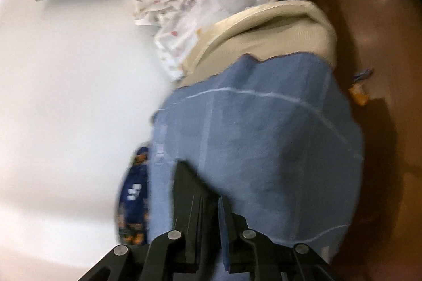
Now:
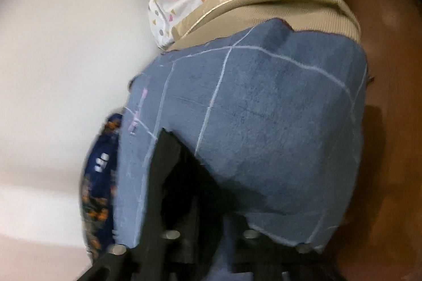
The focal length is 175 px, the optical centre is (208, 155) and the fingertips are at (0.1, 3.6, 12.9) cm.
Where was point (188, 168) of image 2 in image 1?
[198, 188]
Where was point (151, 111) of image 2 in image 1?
[171, 144]
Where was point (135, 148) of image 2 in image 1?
[162, 177]
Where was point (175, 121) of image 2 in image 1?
[186, 152]
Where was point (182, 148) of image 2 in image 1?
[189, 171]
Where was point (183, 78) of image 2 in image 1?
[188, 116]
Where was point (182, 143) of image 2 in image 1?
[190, 168]
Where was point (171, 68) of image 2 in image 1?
[180, 106]
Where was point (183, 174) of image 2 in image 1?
[195, 193]
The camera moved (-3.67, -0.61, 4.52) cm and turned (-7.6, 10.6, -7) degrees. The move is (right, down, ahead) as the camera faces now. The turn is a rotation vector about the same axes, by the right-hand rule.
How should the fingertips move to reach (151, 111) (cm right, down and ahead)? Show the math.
Match in image 1: (171, 144)
Lens distortion: too large to triangulate
Estimated depth ~ 26.8 cm
Right of the camera ~ -9.2 cm
Down from the camera ~ -7.2 cm
From the fingertips = (right, down, depth) - fingertips = (-9.2, -7.2, 26.8) - (0.1, 3.6, 12.9) = (-9.3, -10.8, 13.9) cm
Would closing now pinch that exact spot? no
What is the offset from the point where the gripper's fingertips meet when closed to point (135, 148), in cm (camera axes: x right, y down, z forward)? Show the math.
Match in image 1: (162, 177)
Lens distortion: too large to triangulate
Estimated depth ~ 33.1 cm
Right of the camera ~ -14.5 cm
Down from the camera ~ -1.4 cm
From the fingertips = (right, down, depth) - fingertips = (-14.5, -1.4, 33.1) - (0.1, 3.6, 12.9) = (-14.6, -5.0, 20.2) cm
Would closing now pinch that exact spot? no
